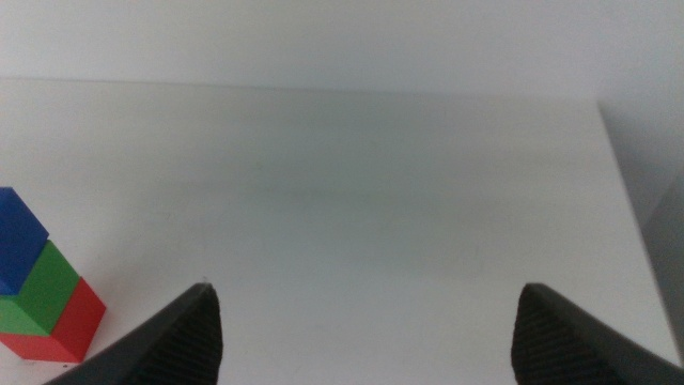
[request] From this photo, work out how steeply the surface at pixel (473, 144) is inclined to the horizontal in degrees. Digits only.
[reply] 0
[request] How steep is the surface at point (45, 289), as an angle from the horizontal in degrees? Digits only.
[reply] 87
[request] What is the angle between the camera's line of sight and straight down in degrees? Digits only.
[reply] 42
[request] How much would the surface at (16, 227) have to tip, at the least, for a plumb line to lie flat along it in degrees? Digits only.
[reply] 3
